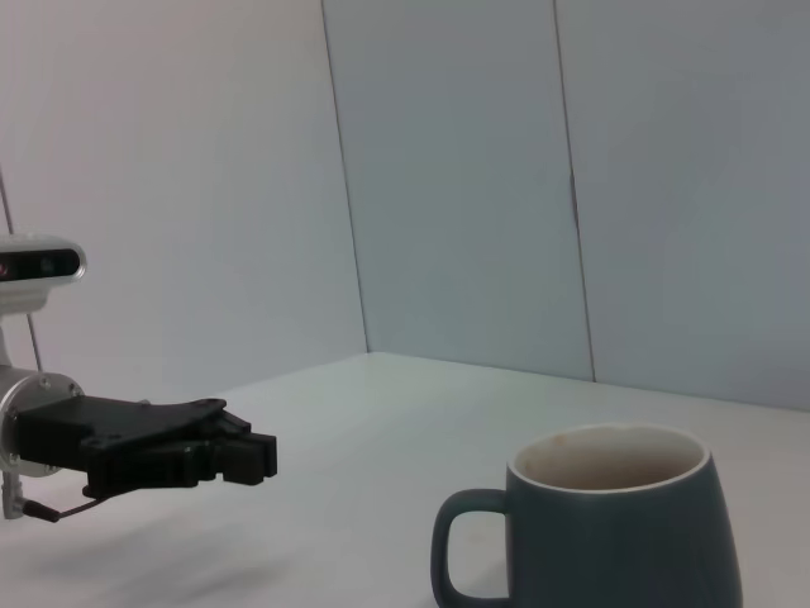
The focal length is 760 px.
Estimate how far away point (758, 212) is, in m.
0.59
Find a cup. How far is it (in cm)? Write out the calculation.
Position in the image: (614, 507)
Edges: (437, 516), (727, 516)
Size in pixels = 727 - 437 = 290 px
Physical size ≈ 11.8 cm
Distance = focal length · physical size / size in pixels = 760 · 11.8 / 290 = 30.9 cm
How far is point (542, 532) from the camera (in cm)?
29.8
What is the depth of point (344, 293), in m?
1.03
